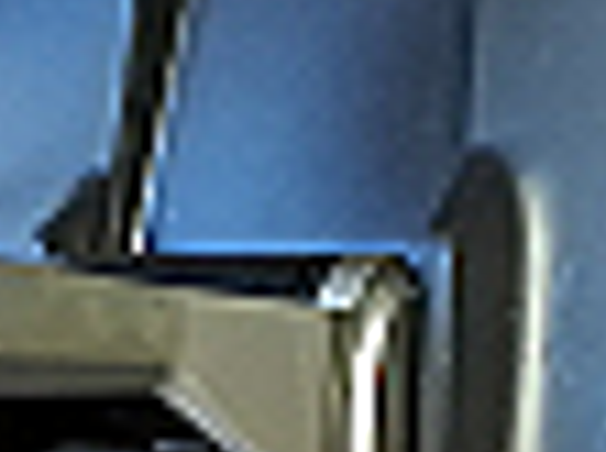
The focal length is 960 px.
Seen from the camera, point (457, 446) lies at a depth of 396 millimeters.
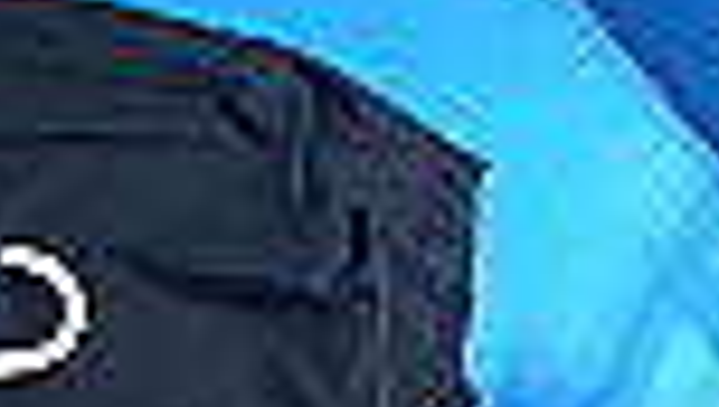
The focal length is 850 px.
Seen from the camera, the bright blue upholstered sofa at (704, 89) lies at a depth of 980 millimeters.
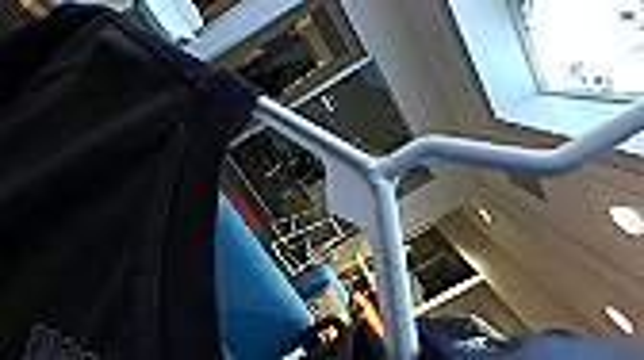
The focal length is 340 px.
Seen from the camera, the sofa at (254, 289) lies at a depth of 1385 millimeters.
